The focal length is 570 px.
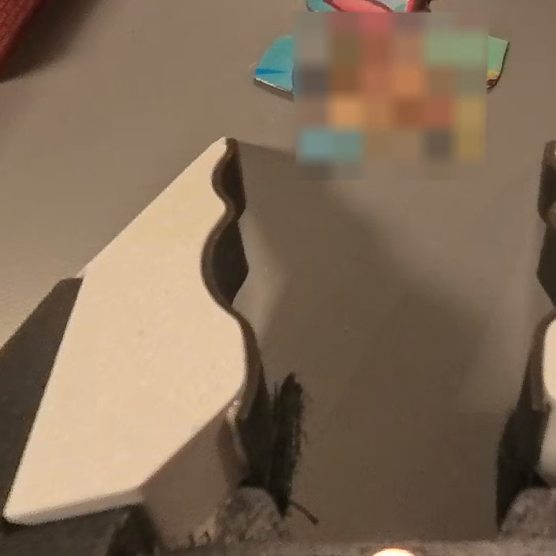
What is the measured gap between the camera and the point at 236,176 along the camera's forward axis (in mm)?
129

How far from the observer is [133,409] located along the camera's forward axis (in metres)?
0.078

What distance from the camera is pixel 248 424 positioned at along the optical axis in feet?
0.249

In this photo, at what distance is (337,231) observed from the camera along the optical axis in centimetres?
14.6

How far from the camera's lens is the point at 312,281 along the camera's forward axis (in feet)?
0.479

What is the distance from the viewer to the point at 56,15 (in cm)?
17.1

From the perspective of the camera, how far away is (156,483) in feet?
0.229

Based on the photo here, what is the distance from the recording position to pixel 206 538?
88 mm

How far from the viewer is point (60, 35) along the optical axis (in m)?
0.169
